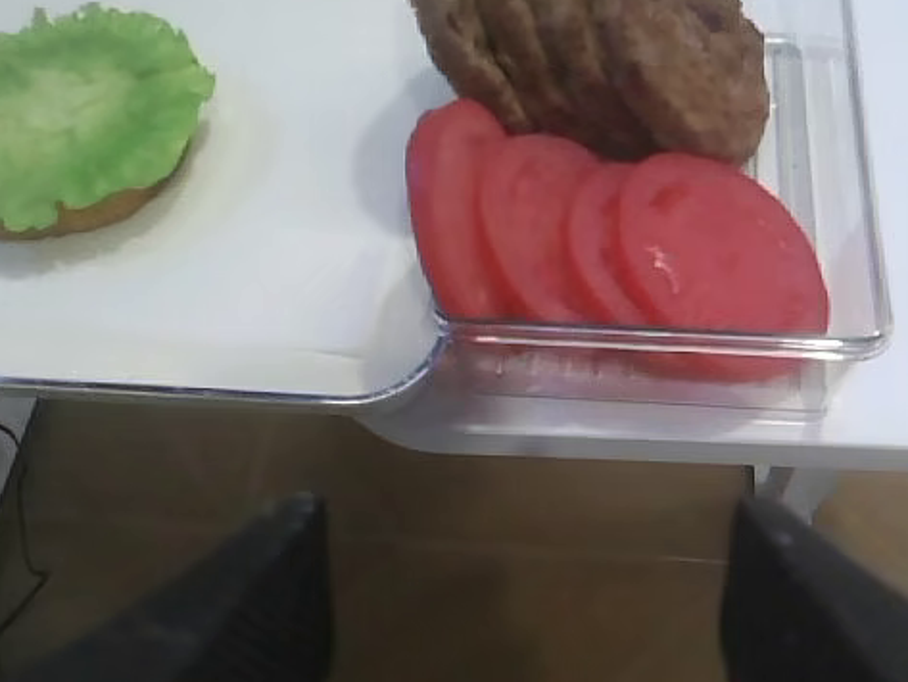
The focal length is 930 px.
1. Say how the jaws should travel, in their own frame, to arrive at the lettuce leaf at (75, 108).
17.3 cm to the left; 2.9 cm up; 27.2 cm forward
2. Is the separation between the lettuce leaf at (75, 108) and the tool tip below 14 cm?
no
